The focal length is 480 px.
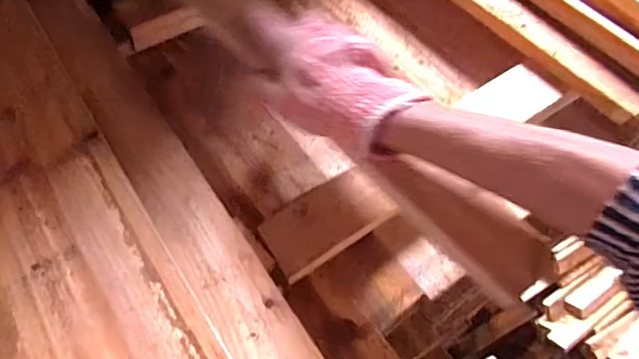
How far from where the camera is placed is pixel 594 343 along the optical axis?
1354 millimetres

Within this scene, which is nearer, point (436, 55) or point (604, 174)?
point (604, 174)

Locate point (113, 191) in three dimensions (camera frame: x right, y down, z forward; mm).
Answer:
(-157, 8, 367)

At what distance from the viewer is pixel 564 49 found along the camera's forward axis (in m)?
0.482

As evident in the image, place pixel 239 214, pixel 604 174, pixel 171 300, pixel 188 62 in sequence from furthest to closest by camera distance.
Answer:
1. pixel 188 62
2. pixel 239 214
3. pixel 171 300
4. pixel 604 174

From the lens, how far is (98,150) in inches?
15.24

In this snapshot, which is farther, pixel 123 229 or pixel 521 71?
pixel 521 71

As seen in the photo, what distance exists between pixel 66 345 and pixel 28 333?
27 millimetres

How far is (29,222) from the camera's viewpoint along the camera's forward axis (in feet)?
1.166

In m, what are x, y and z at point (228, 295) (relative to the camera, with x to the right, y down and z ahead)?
(-0.065, 0.081, 0.351)

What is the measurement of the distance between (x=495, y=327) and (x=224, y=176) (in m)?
1.323

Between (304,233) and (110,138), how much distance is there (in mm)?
180

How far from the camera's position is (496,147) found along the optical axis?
0.949ft

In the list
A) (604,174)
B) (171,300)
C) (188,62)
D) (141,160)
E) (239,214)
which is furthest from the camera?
(188,62)

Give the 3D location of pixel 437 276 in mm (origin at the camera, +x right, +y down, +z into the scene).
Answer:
(100, 81, 421)

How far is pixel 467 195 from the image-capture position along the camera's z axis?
1.116 ft

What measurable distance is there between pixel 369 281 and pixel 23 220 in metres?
0.273

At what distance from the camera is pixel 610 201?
0.858 feet

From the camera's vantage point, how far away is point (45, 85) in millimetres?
416

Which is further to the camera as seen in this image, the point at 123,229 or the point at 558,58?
the point at 558,58

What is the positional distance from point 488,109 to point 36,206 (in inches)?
15.54

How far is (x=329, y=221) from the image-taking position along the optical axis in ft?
1.303

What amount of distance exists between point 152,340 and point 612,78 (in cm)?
46.0
